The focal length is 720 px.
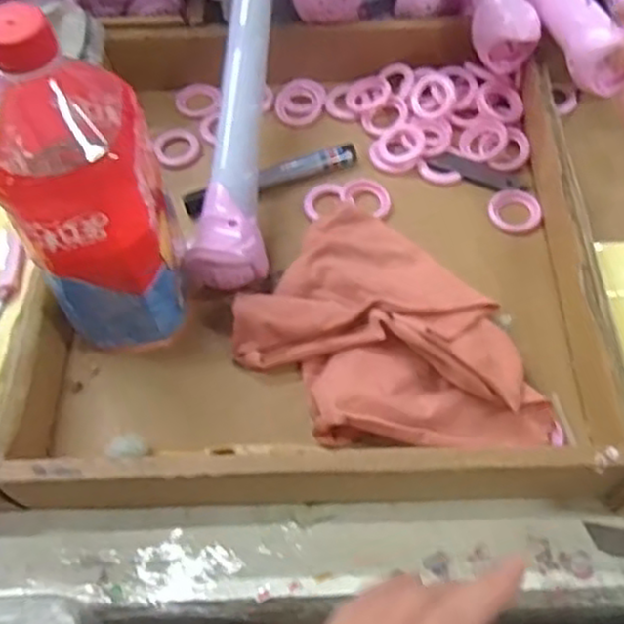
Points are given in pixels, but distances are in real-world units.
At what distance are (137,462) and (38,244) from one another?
4.97 inches

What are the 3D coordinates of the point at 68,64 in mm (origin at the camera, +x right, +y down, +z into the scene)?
(-118, -120, 358)

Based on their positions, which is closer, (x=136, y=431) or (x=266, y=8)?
(x=136, y=431)

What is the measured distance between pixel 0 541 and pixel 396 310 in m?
0.274

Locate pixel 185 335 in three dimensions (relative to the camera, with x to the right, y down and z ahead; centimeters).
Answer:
(-8.5, 1.6, 49.0)

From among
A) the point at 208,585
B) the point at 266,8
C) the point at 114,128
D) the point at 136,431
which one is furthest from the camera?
the point at 266,8

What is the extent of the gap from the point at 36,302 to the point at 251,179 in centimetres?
15.9

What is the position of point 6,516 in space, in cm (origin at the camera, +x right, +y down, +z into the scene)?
(-18.0, 12.0, 42.8)

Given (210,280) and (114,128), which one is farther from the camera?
(210,280)

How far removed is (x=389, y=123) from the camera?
593 mm

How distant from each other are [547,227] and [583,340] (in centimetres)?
9.4

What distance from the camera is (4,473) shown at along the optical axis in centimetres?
38.9

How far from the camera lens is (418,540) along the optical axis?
417 millimetres

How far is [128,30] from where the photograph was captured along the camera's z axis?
0.580 m

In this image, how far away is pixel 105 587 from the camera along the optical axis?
16.03 inches

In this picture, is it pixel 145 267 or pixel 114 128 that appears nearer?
pixel 114 128

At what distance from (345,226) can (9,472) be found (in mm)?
261

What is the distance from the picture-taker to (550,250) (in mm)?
505

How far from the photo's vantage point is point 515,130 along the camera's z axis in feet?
1.828

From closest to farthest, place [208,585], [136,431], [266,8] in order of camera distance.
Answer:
1. [208,585]
2. [136,431]
3. [266,8]

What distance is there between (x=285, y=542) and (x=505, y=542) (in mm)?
126

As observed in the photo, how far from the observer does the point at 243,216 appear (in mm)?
480

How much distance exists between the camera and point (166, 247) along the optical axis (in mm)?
437
